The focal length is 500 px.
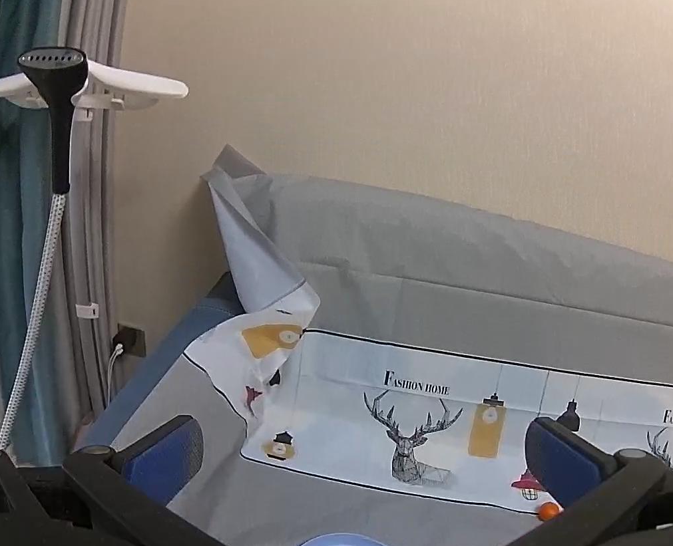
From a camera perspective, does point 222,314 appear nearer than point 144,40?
Yes

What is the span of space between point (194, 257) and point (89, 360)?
0.346 m

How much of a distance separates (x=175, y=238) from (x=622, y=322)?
99.5cm

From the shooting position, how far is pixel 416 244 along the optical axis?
87.9 centimetres

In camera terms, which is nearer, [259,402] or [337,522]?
[337,522]

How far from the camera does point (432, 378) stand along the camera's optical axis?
909 mm

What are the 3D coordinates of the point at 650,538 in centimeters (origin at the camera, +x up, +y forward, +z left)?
(-4.0, 5.5, -4.7)

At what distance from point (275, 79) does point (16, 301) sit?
0.739m

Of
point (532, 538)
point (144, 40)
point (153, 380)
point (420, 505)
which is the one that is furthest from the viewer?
point (144, 40)

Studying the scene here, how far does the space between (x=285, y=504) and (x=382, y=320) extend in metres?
0.373

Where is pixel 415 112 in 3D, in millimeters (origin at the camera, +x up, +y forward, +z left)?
(321, 939, -152)

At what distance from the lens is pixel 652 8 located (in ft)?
2.518

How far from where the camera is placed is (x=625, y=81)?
32.85 inches

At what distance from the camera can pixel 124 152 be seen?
1.082 m

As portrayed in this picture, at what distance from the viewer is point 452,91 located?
912 mm

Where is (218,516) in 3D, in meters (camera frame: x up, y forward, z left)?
(-0.368, 0.675, 0.186)

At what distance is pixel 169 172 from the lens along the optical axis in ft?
3.539

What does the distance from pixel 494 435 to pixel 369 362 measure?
0.949 ft

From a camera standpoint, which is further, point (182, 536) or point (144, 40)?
point (144, 40)

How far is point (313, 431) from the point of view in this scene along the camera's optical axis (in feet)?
2.973

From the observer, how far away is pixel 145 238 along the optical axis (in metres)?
1.145

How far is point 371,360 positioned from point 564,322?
0.377 metres

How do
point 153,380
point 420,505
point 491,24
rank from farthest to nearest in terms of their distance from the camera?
point 491,24
point 420,505
point 153,380
